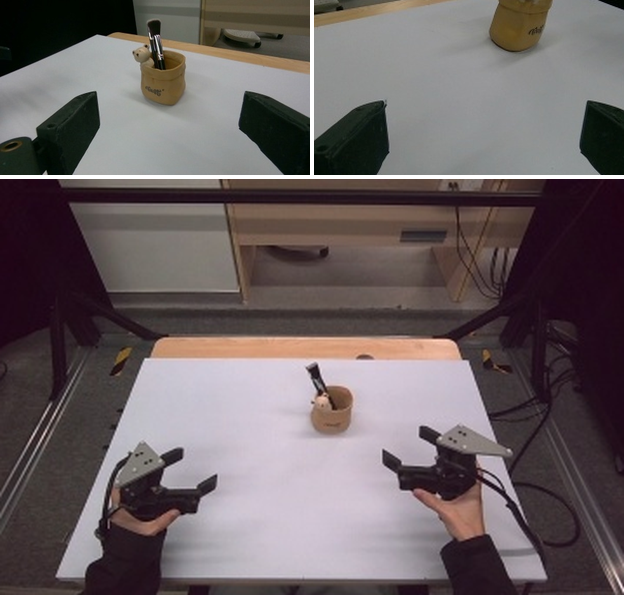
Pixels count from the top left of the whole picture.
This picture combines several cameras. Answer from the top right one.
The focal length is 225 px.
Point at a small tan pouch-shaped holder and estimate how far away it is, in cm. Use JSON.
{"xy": [521, 18], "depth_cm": 30.4}
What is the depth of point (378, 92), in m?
0.25
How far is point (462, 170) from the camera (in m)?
0.19
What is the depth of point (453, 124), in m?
0.23
